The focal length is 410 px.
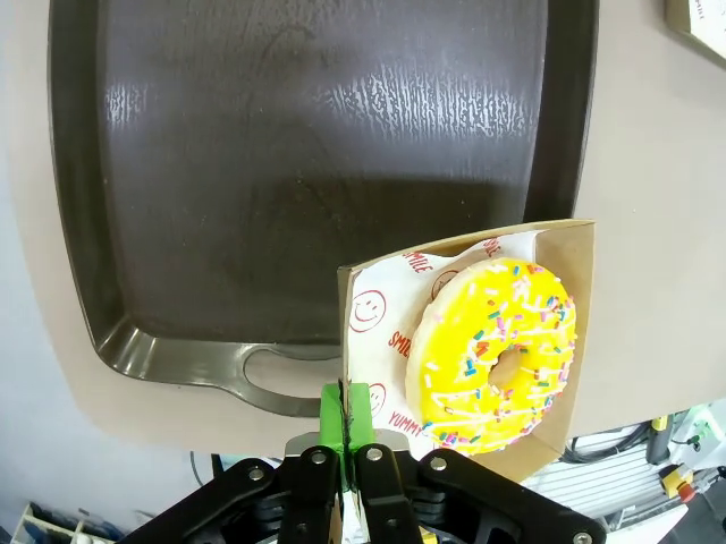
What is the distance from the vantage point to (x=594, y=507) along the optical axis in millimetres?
686

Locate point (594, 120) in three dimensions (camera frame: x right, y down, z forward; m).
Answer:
(0.143, -0.096, 0.211)

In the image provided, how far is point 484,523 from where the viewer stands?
7.9 centimetres

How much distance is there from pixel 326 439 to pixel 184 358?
0.569ft

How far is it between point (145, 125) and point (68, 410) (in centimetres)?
155.5

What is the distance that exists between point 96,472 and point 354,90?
76.60 inches

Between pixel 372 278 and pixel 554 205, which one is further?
pixel 554 205

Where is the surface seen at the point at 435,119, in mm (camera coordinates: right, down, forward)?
(39, -84, 204)

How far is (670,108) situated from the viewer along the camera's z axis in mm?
207

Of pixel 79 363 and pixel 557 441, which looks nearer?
pixel 557 441

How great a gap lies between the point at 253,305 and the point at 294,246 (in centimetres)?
4.7

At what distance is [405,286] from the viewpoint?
0.502 ft

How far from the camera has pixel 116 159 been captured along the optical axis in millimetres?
199

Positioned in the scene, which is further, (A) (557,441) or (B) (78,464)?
(B) (78,464)

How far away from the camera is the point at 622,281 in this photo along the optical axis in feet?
0.865

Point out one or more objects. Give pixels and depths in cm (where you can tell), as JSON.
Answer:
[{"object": "box wall", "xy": [345, 329]}, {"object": "yellow donut", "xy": [498, 355], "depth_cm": 17.8}]

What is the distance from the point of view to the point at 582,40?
0.550 ft

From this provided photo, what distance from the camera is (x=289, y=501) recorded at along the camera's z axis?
0.265ft
